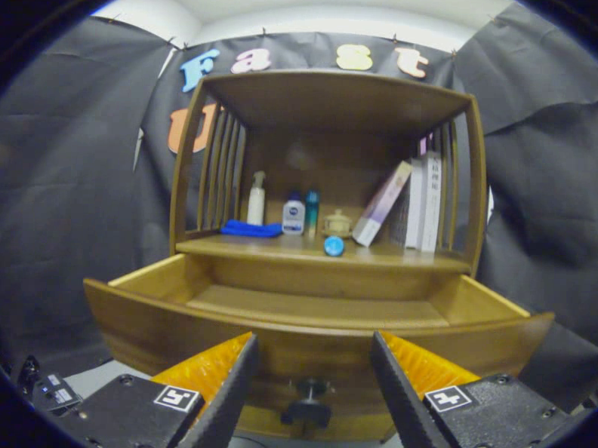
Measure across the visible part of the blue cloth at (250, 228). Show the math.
Actual span: about 14.8 cm
Endpoints: (223, 227), (281, 231)
Apparent span = sqrt((281 - 223)^2 + (231 - 227)^2) = 58 px
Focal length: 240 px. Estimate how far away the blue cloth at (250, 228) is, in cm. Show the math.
Distance from the camera = focal length * actual span / apparent span = 240 * 14.8 / 58 = 61.2 cm
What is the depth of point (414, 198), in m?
0.541
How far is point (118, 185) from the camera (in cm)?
82.3
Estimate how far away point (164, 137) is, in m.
0.913
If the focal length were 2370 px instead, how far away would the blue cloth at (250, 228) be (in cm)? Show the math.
Distance from the camera = focal length * actual span / apparent span = 2370 * 14.8 / 58 = 604.8 cm
